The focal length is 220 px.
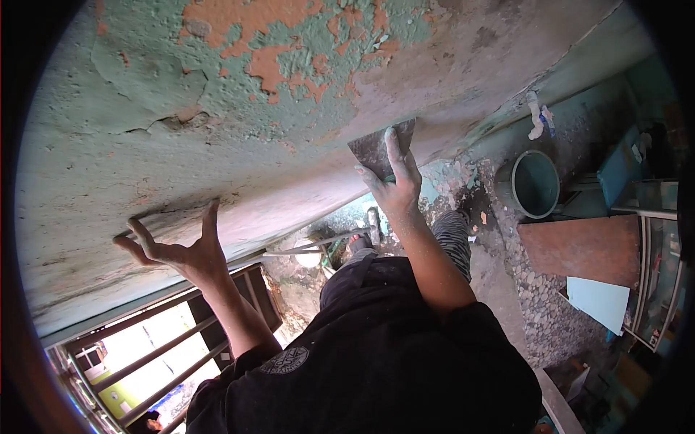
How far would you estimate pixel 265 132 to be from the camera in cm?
14.7

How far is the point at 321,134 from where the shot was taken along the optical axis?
20.4 centimetres

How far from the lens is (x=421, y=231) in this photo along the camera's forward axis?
34.9 centimetres

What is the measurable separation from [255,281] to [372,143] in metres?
1.82

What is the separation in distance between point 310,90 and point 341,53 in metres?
0.03

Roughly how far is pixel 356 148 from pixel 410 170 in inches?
3.42

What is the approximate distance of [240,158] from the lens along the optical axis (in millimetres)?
167

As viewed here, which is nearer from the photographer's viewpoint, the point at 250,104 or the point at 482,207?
the point at 250,104

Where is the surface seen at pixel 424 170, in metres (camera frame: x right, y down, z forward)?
(0.405, -0.241, 1.259)

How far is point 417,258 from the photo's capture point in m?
0.35

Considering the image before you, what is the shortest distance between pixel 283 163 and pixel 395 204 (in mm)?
167

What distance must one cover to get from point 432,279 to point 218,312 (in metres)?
0.34

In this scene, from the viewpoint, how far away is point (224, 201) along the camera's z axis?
24.1 cm

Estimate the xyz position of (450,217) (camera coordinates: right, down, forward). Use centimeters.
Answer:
(36.3, 2.2, 80.3)

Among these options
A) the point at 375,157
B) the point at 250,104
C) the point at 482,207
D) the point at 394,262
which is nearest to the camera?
the point at 250,104

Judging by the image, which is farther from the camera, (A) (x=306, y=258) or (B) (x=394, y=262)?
(A) (x=306, y=258)

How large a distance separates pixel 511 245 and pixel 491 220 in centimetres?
25.1

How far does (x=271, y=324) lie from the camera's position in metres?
1.71

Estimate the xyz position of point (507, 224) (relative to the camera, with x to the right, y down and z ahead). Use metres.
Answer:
(0.987, 0.084, 1.201)

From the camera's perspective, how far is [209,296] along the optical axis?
22.1cm

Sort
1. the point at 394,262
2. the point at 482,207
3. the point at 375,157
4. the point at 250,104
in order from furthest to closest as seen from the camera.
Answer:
the point at 482,207 > the point at 394,262 > the point at 375,157 > the point at 250,104

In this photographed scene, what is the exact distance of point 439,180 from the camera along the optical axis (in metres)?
1.24
